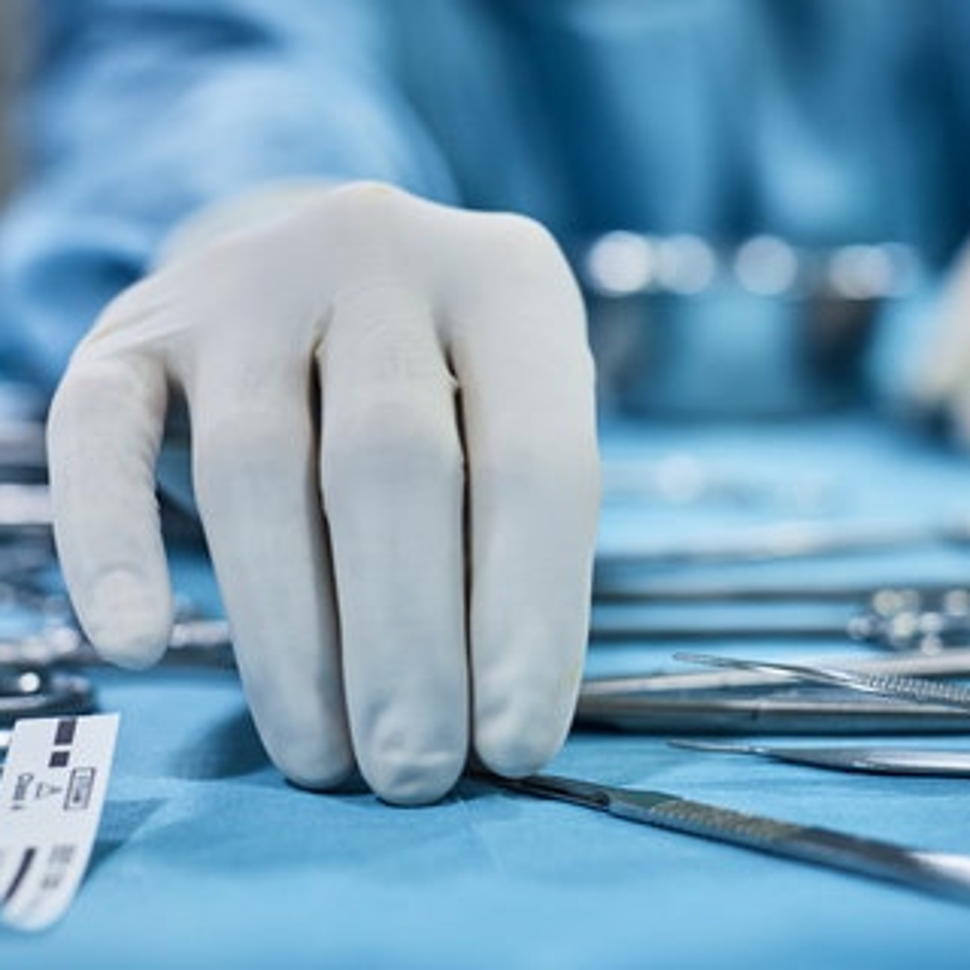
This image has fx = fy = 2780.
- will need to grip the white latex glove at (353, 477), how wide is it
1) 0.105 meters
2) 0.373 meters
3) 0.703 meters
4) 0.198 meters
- 1)
